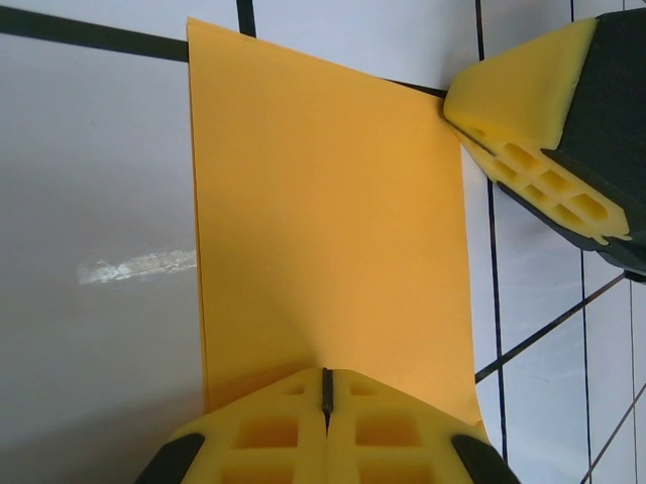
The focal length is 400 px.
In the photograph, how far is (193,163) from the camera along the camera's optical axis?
0.077 meters

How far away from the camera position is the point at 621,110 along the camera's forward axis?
0.095 m

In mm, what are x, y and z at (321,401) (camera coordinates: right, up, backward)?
(0, -30, -75)

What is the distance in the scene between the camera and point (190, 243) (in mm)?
76

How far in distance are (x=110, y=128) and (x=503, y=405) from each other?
166 millimetres

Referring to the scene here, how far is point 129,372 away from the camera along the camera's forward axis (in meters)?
0.070

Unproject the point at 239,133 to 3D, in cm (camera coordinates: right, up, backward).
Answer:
(-1.7, 2.3, -8.3)

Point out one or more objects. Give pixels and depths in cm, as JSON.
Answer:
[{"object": "paper", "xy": [323, 222], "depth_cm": 9.8}]

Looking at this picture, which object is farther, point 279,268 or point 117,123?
point 279,268

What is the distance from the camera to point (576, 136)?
3.83 inches

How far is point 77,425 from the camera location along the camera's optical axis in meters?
0.064

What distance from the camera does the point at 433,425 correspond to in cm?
6.7

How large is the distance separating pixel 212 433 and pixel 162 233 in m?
0.036

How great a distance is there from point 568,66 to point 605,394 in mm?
235

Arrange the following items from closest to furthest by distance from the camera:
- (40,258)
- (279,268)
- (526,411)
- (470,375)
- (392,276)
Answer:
(40,258)
(279,268)
(392,276)
(470,375)
(526,411)

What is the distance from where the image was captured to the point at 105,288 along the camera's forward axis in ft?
0.220

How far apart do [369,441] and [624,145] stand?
89mm

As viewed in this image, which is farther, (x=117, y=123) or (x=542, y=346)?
(x=542, y=346)
